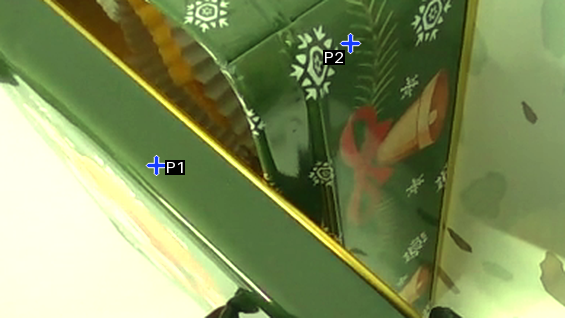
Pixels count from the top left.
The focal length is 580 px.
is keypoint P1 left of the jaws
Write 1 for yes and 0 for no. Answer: 1
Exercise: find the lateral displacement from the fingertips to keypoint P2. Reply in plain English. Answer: 0.003 metres to the right, approximately.
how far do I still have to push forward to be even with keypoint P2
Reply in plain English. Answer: Around 0.009 metres to go.
